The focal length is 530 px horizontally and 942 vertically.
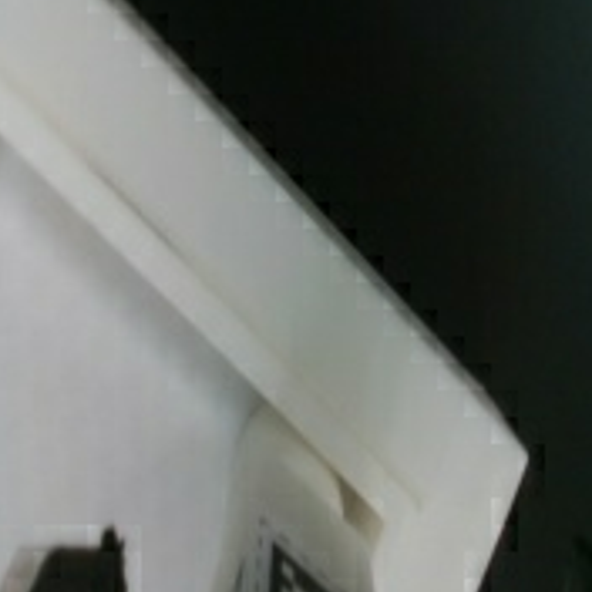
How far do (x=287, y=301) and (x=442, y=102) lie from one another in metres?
0.059

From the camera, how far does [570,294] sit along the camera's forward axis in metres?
0.158

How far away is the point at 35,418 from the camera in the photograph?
6.20 inches

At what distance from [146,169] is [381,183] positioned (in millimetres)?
66

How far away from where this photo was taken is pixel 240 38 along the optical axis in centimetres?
14.8

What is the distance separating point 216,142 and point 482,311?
0.085 metres

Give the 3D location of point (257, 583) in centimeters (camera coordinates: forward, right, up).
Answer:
(9.7, -0.7, -3.0)

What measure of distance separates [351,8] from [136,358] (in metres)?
0.083

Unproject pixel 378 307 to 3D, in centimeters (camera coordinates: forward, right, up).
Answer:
(12.9, 2.0, -0.2)

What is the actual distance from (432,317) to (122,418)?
93 millimetres

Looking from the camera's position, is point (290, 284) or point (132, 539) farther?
point (132, 539)

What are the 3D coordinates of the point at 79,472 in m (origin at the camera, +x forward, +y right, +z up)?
(0.160, -0.064, -0.030)

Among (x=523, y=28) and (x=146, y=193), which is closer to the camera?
(x=146, y=193)

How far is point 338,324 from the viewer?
129mm

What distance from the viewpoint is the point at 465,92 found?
0.495ft

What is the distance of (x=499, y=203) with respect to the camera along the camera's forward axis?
6.08 inches

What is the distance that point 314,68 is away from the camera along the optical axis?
0.489 feet

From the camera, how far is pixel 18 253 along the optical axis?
0.152 metres

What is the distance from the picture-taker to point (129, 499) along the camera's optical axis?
0.161m

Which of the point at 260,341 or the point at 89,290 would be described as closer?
the point at 260,341

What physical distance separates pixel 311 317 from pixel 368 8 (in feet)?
0.177
